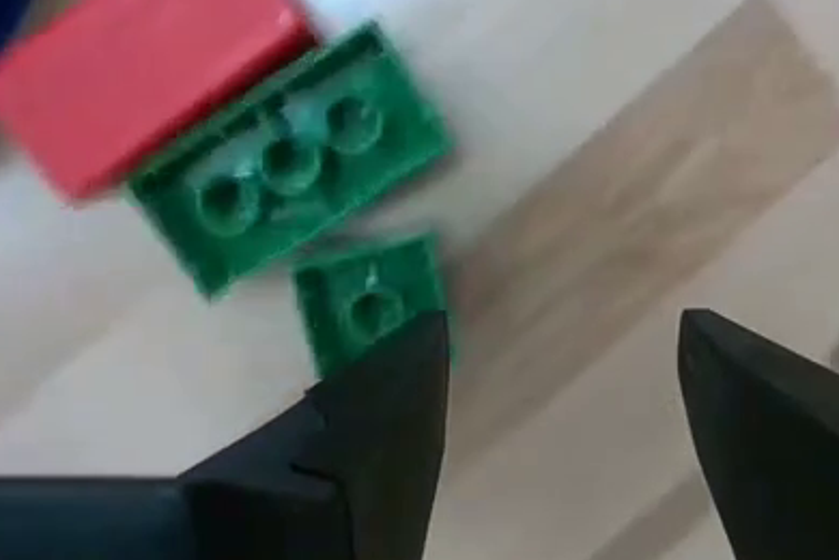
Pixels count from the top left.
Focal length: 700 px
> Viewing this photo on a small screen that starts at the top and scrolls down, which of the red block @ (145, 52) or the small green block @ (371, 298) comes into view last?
the small green block
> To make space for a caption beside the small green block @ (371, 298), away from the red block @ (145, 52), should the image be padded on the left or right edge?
right
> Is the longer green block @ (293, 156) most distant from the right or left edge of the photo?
right
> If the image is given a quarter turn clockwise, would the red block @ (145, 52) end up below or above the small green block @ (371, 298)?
above
